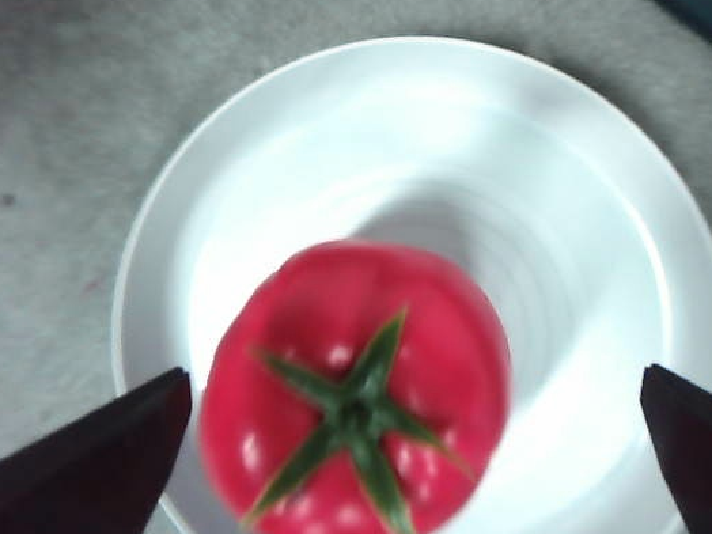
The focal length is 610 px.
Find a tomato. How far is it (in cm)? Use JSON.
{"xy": [355, 411], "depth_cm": 12.4}
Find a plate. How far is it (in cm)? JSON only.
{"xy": [457, 148], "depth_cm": 19.4}
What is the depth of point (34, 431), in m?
0.22
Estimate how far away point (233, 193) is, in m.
0.20
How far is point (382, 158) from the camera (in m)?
0.20
